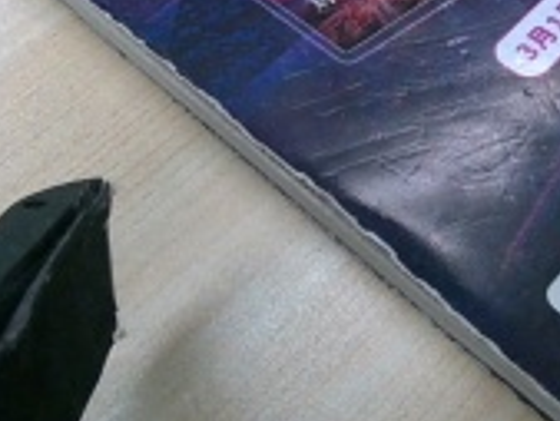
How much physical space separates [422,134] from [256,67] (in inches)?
1.28

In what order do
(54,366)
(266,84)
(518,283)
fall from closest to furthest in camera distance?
(54,366), (518,283), (266,84)

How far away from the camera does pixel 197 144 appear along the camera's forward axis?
0.434 feet

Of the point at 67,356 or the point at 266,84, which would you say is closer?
the point at 67,356

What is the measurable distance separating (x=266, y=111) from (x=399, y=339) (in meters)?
0.044

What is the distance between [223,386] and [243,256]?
21 mm

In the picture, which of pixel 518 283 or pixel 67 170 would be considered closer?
pixel 518 283

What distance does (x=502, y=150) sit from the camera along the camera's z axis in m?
0.115

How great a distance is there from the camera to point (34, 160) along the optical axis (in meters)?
0.136

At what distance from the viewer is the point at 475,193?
0.367ft

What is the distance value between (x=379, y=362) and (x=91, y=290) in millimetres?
46

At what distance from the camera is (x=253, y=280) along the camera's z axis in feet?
0.391

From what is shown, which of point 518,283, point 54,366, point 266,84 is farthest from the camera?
point 266,84

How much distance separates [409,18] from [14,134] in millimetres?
78

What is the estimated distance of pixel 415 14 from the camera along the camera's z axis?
0.130 meters

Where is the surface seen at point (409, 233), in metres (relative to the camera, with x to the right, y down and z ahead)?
(0.020, 0.003, 0.110)

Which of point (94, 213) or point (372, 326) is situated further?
point (372, 326)

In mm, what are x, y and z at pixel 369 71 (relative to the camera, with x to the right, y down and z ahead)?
(16, -25, 125)

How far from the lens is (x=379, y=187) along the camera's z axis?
11.4cm

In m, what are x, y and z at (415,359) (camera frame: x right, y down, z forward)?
(0.021, 0.022, 0.110)

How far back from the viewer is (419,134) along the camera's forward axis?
11.8 centimetres

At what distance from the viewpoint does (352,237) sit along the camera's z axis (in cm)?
11.4
